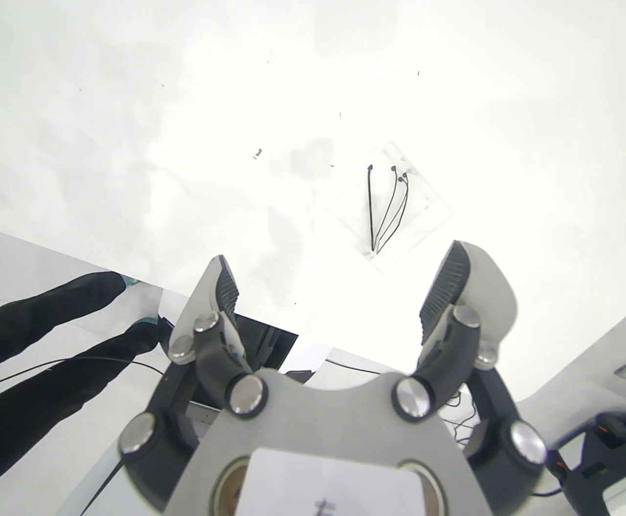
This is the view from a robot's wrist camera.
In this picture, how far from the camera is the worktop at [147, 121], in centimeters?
21.5
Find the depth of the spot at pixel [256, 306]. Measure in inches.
11.7
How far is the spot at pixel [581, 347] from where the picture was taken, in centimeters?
32.0
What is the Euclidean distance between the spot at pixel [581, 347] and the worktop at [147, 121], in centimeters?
62.3
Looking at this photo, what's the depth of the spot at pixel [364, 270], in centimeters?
27.7
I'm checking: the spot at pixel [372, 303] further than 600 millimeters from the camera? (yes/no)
No.
